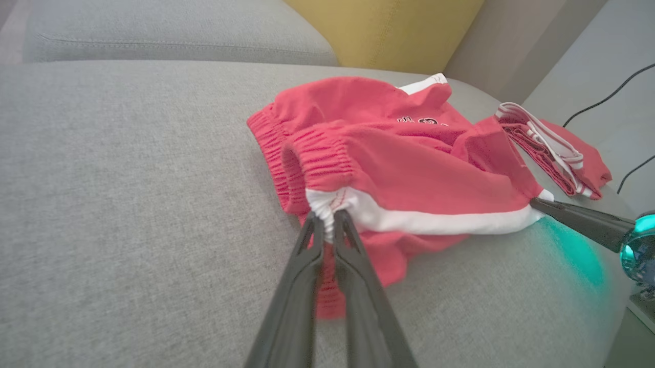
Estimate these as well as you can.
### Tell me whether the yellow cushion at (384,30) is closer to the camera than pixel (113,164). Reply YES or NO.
NO

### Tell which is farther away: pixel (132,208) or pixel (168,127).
pixel (168,127)

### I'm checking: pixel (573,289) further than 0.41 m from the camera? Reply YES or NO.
NO

